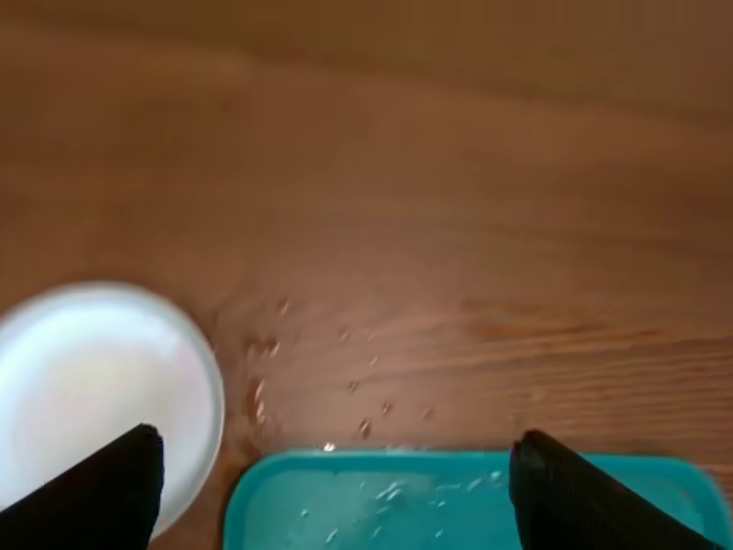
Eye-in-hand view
Prompt: distance camera the spot at pixel (341, 307)
Round it.
Response: 43 cm

Prompt: How far from the spot at pixel (129, 478) is the spot at pixel (420, 55)? Round it.
Response: 53 cm

Prompt: Give the depth of the spot at pixel (74, 64) relative to the camera. Round it.
Response: 44 cm

Prompt: Checking: how far is the spot at pixel (71, 451) from my camera right now? Round it.
Response: 34 cm

Prompt: Where along the depth axis is the spot at pixel (391, 478), counting from the camera? Round it.
Response: 39 cm

Prompt: How far is the spot at pixel (74, 64) from the spot at pixel (391, 478)? Round it.
Response: 46 cm

